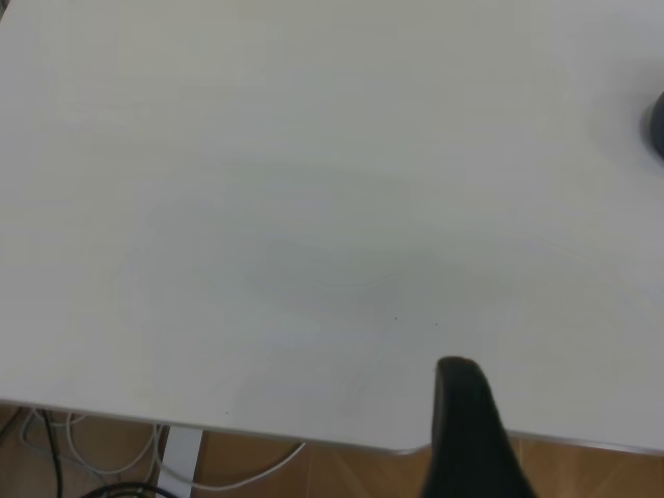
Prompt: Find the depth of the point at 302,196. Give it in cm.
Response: ~48.0 cm

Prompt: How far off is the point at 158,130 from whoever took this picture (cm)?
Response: ~49.1 cm

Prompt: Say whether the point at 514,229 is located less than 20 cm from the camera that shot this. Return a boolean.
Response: False

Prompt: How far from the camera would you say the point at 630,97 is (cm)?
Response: ~55.6 cm

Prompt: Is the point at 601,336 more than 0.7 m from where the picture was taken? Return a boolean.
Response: False

